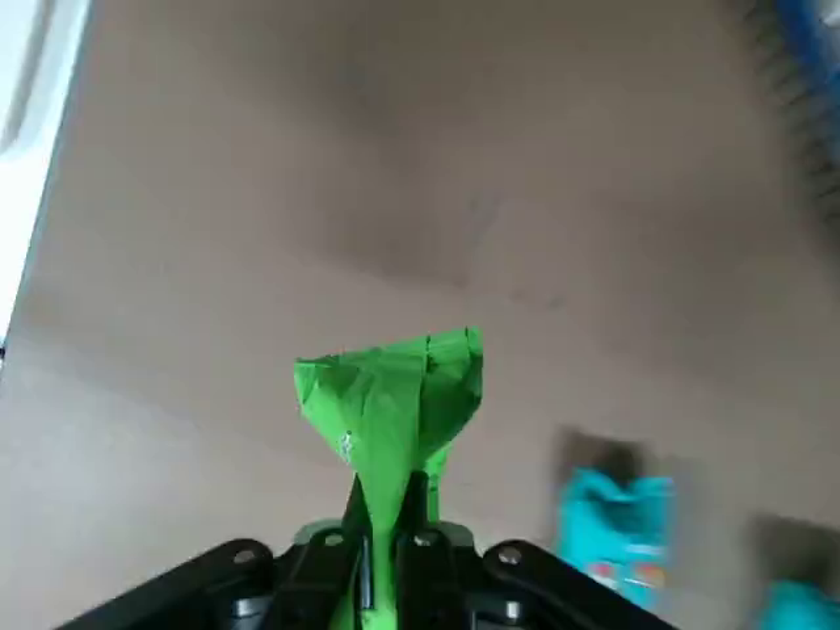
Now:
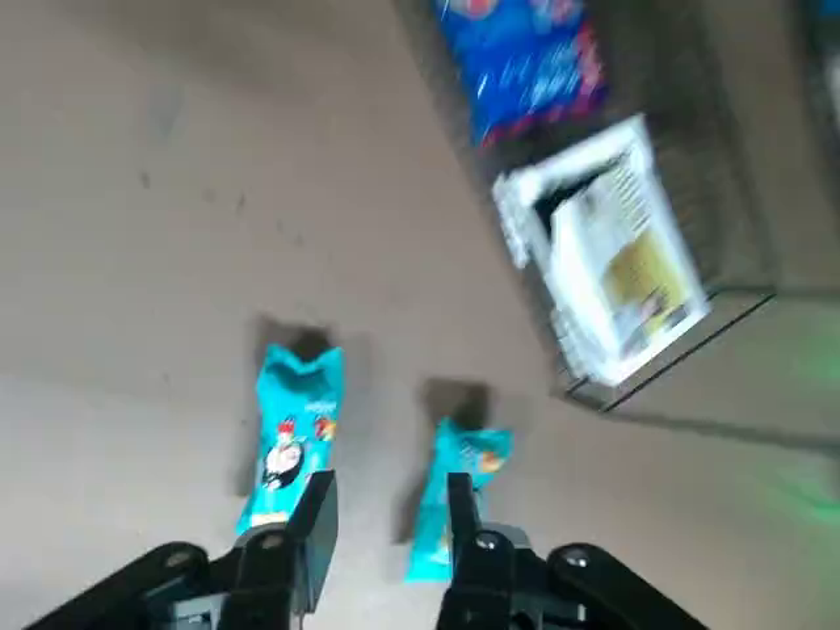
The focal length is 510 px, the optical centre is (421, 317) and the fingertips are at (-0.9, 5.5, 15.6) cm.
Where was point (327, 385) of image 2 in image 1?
[651, 523]
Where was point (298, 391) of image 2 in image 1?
[617, 529]
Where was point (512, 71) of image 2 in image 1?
out of view
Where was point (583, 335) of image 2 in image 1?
out of view
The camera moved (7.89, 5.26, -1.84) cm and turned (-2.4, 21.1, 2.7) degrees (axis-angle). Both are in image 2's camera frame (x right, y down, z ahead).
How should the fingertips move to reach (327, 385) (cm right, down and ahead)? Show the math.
Match in image 1: (651, 523)
Lens distortion: small
Without the rotation = (651, 523) rotated by (2.4, -21.1, -2.7) degrees = (455, 476)
Shift in x = 455 - 327 = 128 px
Pixels from centre = 455 - 421 = 34 px
Depth = (focal length * move right - pixels from centre * move ahead) / shift = (510 * 7.89 - 34 * (-1.84)) / 128 = (4023.9 - (-62.56)) / 128 = 4086.46 / 128 = 31.9 cm
Right of the camera = (x - centre x) * depth / focal length = (327 - 421) * 31.9 / 510 = -5.9 cm
Down from the camera = (y - centre y) * depth / focal length = (385 - 317) * 31.9 / 510 = 4.3 cm
From the fingertips = (right, down, depth) - fingertips = (-5.9, 4.3, 31.9) - (-0.9, 5.5, 15.6) = (-5.0, -1.2, 16.3) cm
Would the fingertips close on that exact spot? no
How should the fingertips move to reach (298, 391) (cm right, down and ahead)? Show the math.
Match in image 1: (617, 529)
Lens distortion: small
Without the rotation = (617, 529) rotated by (2.4, -21.1, -2.7) degrees = (427, 486)
Shift in x = 427 - 298 = 129 px
Pixels from centre = 427 - 421 = 6 px
Depth = (focal length * move right - pixels from centre * move ahead) / shift = (510 * 7.89 - 6 * (-1.84)) / 129 = (4023.9 - (-11.04)) / 129 = 4034.94 / 129 = 31.3 cm
Right of the camera = (x - centre x) * depth / focal length = (298 - 421) * 31.3 / 510 = -7.5 cm
Down from the camera = (y - centre y) * depth / focal length = (391 - 317) * 31.3 / 510 = 4.5 cm
From the fingertips = (right, down, depth) - fingertips = (-7.5, 4.5, 31.3) - (-0.9, 5.5, 15.6) = (-6.6, -1.0, 15.7) cm
Would the fingertips close on that exact spot? no
